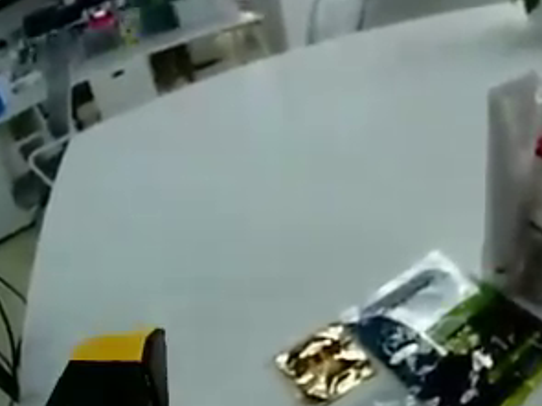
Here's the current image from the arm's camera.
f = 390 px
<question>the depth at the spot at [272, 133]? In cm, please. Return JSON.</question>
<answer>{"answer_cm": 66.9}</answer>
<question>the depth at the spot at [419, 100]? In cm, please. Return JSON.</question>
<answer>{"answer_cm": 63.9}</answer>
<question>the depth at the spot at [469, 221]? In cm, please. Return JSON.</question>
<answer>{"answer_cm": 36.3}</answer>
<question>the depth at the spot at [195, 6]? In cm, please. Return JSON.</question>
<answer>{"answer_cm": 268.0}</answer>
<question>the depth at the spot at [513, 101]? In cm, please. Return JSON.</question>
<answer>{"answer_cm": 19.5}</answer>
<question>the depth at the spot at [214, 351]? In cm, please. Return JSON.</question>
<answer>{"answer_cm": 33.0}</answer>
